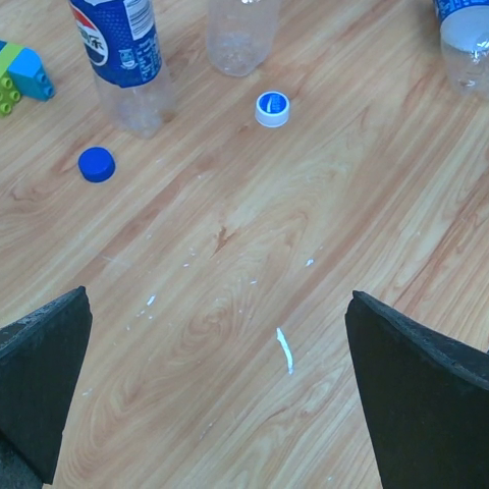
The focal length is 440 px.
If this photo were rotated 180 degrees, which would then sit nearer the top edge, the bottle at pixel x=114, y=20 or the blue cap at pixel x=96, y=163?
(A) the blue cap
(B) the bottle
(A) the blue cap
After turning the picture upside down, would the bottle at pixel x=114, y=20 end up nearer the bottom edge than the blue cap at pixel x=96, y=163?
(A) yes
(B) no
(A) yes
If a vertical line through the gripper splits the frame and I delete the piece holding the bottle at pixel x=114, y=20, is it the left or right piece that gets deleted?
(A) right
(B) left
(B) left
